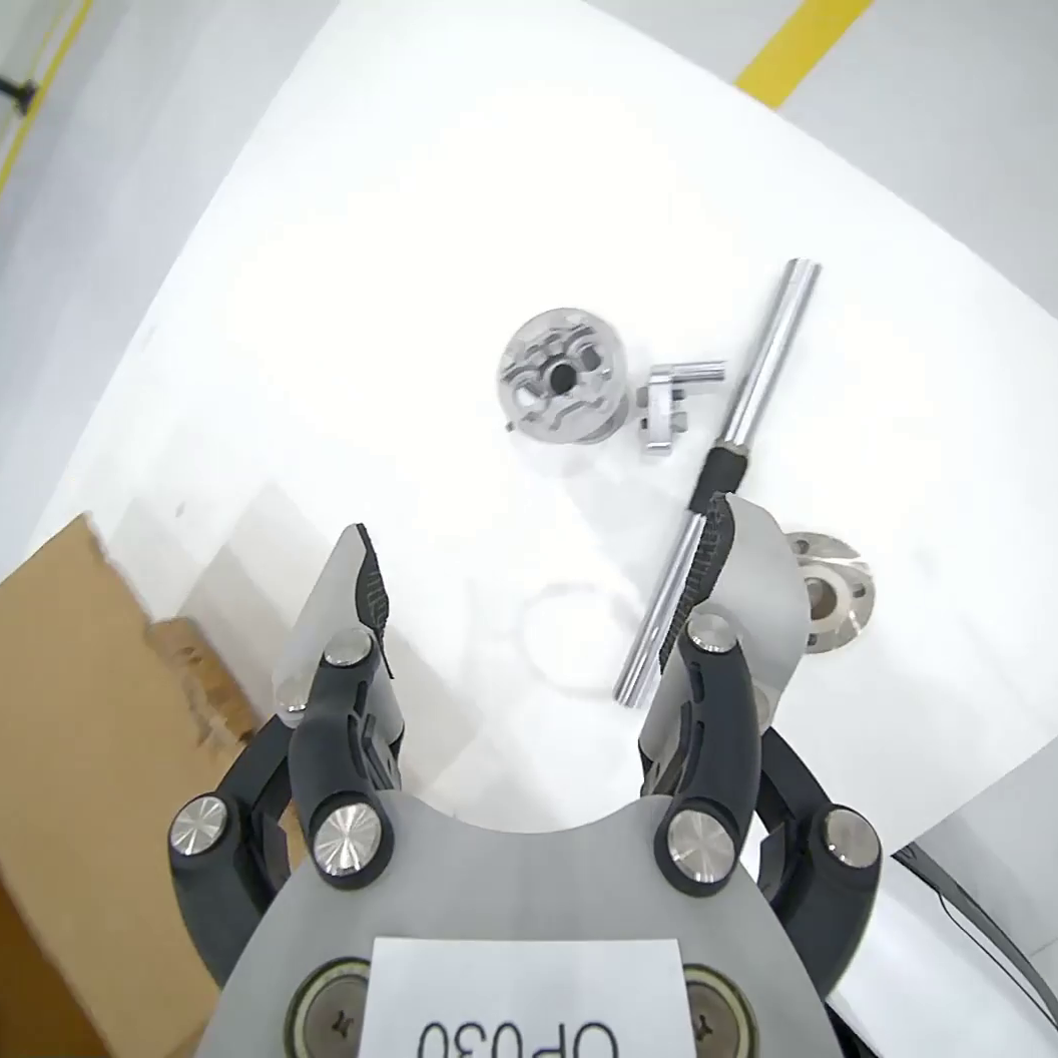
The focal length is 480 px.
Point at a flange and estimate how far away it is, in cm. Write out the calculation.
Location: (837, 593)
Edge pixels: (825, 534), (845, 643)
Span in pixels = sqrt((845 - 825)**2 + (643 - 534)**2) = 111 px
Actual span ~ 5.0 cm
Depth = focal length * actual span / span in pixels = 480 * 5.0 / 111 = 21.6 cm
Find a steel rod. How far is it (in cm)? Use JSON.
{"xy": [760, 352], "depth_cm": 22.5}
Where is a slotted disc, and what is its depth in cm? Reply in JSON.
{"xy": [563, 376], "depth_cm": 20.4}
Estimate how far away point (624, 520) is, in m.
0.25
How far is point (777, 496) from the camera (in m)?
0.23
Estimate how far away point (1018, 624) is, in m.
0.19
